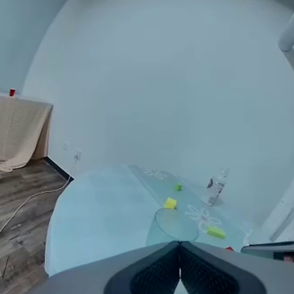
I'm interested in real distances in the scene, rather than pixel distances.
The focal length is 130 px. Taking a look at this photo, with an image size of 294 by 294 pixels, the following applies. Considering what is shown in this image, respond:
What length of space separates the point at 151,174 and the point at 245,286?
61.0 cm

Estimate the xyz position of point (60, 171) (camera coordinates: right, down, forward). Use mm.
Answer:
(-1064, 248, 1524)

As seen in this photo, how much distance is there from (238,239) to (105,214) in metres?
0.42

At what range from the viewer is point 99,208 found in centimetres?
29.1

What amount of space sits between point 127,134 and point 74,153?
71.1cm

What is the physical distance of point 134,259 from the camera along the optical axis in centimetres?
6.2

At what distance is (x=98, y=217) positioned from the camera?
260 mm

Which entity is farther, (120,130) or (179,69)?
(120,130)

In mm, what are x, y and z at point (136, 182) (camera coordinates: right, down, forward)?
(-41, 133, 496)

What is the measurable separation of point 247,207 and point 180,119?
0.81 m

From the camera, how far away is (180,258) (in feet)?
0.25

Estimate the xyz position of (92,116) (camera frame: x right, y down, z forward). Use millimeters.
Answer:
(-512, -296, 1285)

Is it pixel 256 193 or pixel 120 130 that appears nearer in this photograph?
pixel 256 193

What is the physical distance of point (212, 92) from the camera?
851 mm

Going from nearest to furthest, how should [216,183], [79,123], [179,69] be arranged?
[216,183]
[179,69]
[79,123]

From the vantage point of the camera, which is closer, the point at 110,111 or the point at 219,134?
the point at 219,134

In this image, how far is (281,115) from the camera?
646mm

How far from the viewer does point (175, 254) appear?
77 mm

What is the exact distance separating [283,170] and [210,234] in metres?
0.83

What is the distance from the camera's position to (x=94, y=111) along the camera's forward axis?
4.190 ft

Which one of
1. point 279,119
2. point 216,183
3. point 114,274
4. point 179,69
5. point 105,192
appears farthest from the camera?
point 179,69

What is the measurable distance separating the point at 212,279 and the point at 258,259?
0.03 m

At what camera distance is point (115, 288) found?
0.121ft
